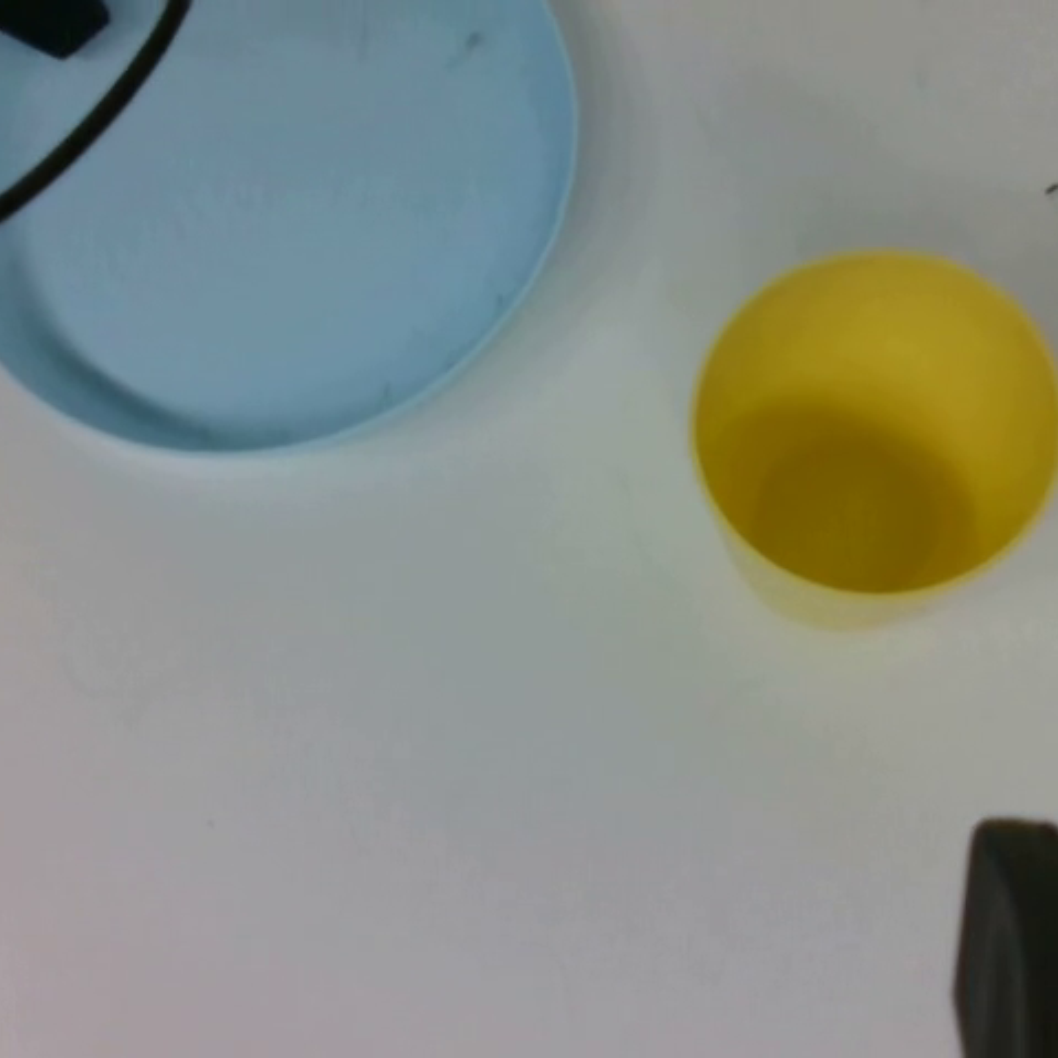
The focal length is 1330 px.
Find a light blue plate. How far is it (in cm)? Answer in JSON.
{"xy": [256, 210], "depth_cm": 41.4}
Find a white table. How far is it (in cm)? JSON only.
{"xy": [322, 748], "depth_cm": 37.4}
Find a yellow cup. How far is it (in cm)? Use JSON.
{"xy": [878, 430], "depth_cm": 35.9}
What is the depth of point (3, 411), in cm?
41.0
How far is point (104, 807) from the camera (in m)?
0.376
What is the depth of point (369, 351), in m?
0.400
